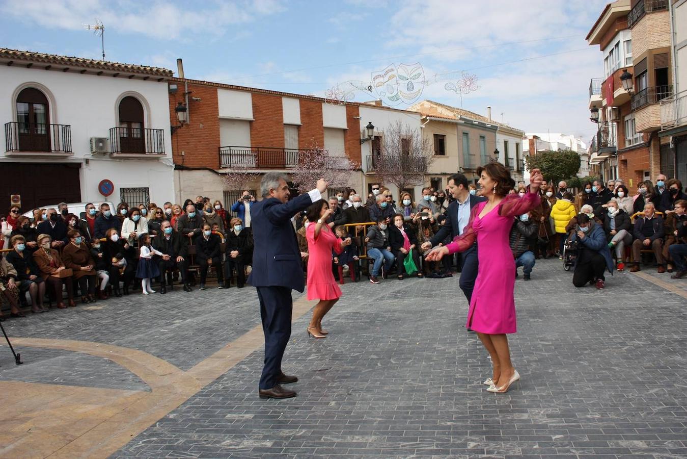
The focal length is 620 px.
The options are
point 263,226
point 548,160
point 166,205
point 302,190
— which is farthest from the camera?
point 548,160

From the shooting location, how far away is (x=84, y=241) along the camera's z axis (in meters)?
12.0

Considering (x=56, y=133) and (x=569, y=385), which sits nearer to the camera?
(x=569, y=385)

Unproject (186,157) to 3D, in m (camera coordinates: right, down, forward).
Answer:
(-6.48, -2.94, 25.67)

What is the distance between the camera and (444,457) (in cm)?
396

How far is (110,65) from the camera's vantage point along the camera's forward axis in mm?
22703

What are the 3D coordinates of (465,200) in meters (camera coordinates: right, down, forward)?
(1.45, -0.35, 7.42)

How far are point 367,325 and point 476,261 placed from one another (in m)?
1.87

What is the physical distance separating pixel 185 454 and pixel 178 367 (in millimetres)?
2430

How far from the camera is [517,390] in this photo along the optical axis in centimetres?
520

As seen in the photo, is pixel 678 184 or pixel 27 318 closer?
pixel 27 318

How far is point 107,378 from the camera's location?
6246 mm

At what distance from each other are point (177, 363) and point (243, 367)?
0.84 meters

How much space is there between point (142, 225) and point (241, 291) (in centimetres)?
308

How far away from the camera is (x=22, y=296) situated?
1090 cm

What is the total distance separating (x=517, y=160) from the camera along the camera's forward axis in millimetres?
53094

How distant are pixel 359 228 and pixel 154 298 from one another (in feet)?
15.2

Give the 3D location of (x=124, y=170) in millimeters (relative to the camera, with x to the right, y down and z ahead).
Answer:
(-8231, -2206, 23391)

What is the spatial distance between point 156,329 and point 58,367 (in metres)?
2.14

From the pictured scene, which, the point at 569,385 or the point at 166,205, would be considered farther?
the point at 166,205

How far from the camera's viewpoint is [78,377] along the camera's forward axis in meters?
6.32

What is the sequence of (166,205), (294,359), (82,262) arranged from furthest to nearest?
(166,205)
(82,262)
(294,359)

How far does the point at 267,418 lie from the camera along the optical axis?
191 inches
